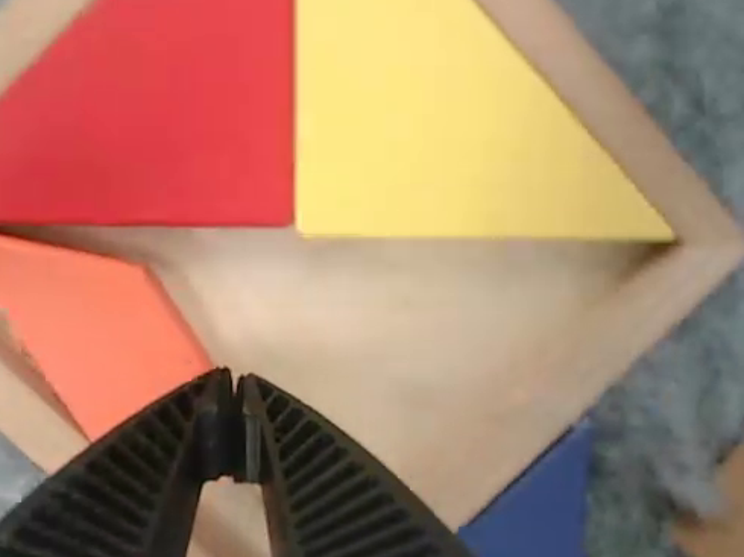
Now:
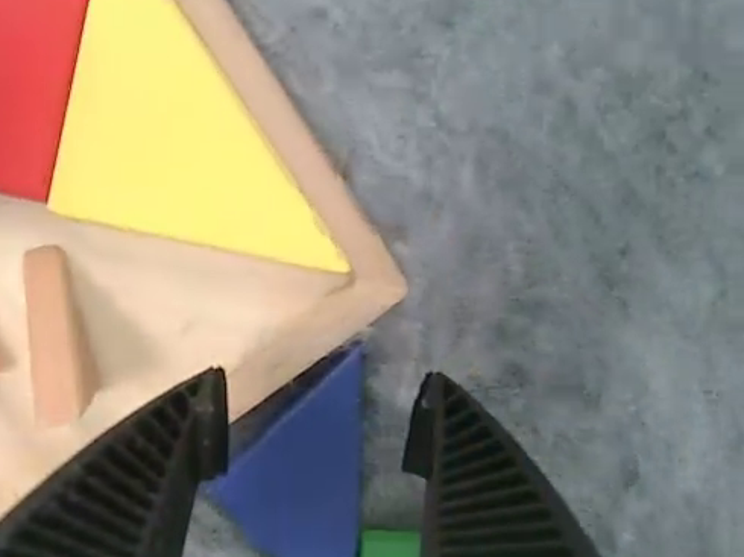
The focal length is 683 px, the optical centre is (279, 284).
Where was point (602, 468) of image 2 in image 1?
out of view
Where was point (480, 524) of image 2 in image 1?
on the gripper
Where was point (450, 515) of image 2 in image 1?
on the gripper
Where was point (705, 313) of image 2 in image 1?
out of view
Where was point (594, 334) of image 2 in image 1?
out of view
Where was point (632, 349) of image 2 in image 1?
out of view
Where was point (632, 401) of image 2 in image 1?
out of view
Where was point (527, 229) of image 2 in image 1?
out of view
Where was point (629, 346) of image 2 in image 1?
out of view
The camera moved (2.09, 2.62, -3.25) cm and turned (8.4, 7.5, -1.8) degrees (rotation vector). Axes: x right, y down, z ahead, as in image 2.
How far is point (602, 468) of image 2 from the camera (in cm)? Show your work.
Match in image 1: out of view, so can't triangulate
Estimated depth ≈ 17.8 cm
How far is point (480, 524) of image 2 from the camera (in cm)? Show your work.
Match in image 1: it moves with the camera, so can't triangulate
Estimated depth ≈ 9.0 cm
